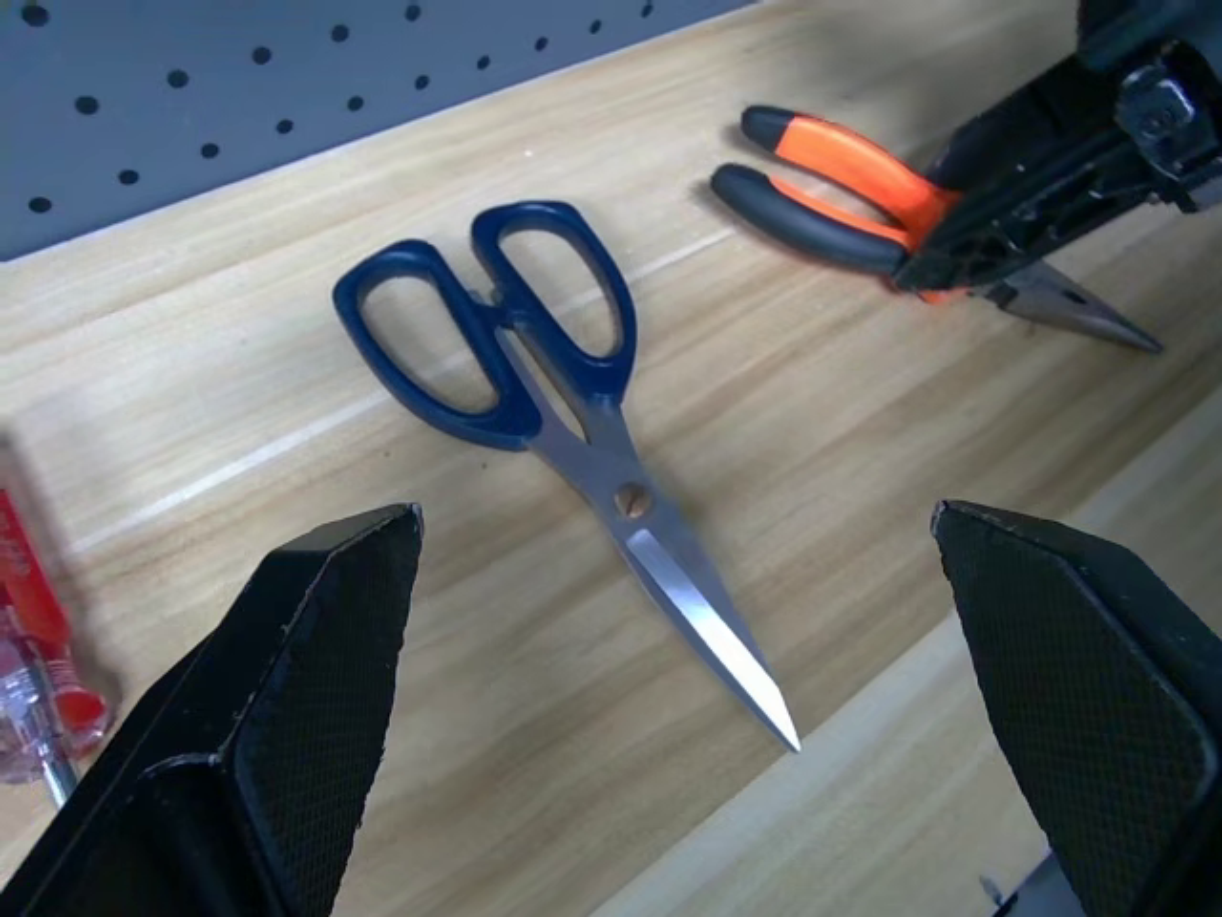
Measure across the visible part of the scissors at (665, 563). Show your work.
Physical size ≈ 14.9 cm
Opposite edges: (484, 302), (794, 750)
Size in pixels = √((794 − 484)² + (750 − 302)²) = 545 px
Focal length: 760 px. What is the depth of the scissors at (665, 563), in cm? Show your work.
Depth = focal length × physical size ÷ size in pixels = 760 × 14.9 ÷ 545 = 20.8 cm
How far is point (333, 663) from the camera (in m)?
0.075
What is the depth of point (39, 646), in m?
0.163
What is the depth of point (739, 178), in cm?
24.6
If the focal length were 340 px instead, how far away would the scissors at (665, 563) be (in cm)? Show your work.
Depth = focal length × physical size ÷ size in pixels = 340 × 14.9 ÷ 545 = 9.3 cm
